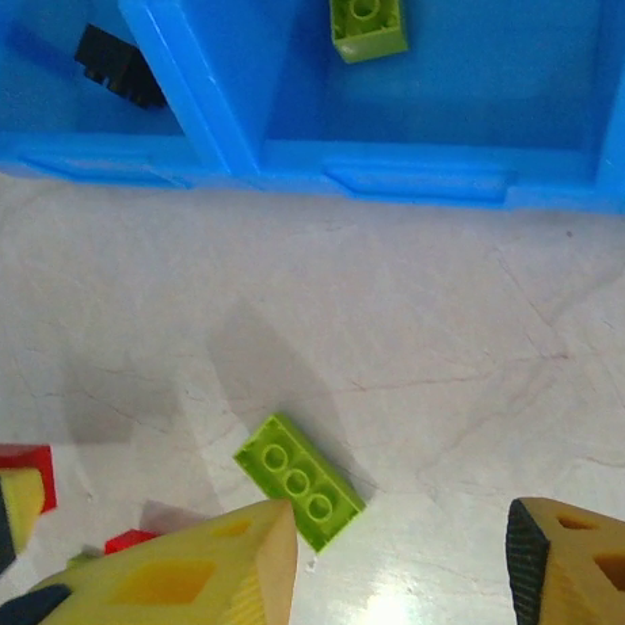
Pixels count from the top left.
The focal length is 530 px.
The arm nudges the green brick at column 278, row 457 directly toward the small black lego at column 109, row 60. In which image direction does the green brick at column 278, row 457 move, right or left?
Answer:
Left
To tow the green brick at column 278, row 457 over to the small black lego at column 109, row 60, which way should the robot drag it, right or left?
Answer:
Left
